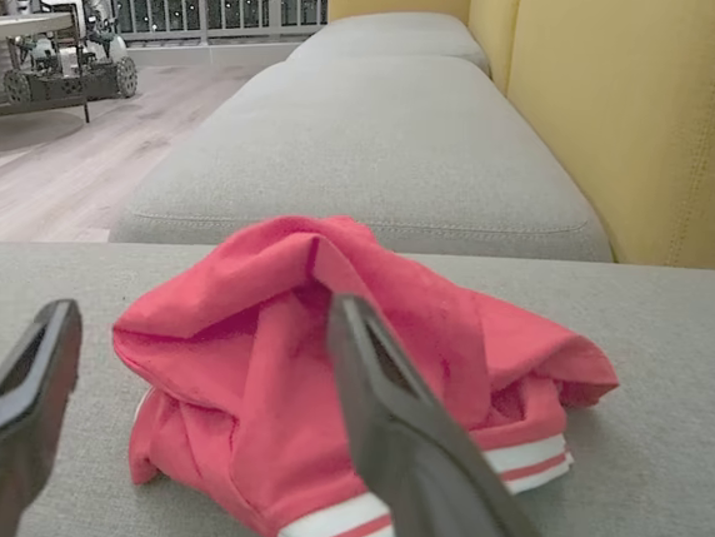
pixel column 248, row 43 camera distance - 407.5 cm
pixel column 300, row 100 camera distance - 105.4 cm
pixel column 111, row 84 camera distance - 298.5 cm
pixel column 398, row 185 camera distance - 71.9 cm
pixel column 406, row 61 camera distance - 147.3 cm
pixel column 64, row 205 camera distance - 161.2 cm
